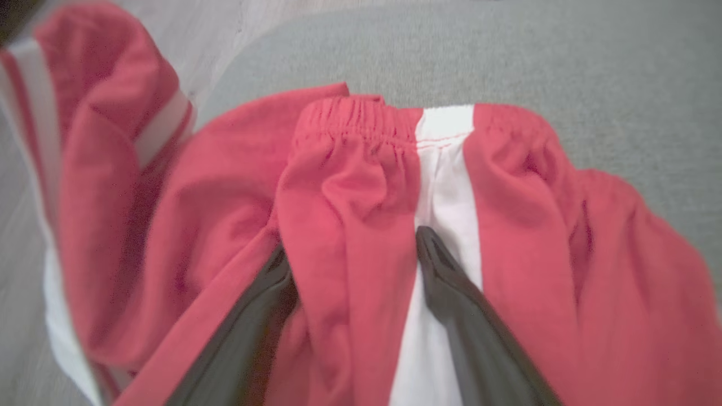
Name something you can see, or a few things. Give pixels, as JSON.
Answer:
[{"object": "garment", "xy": [349, 168]}, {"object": "elastic waistband", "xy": [361, 113]}]

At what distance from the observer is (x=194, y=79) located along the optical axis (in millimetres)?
789
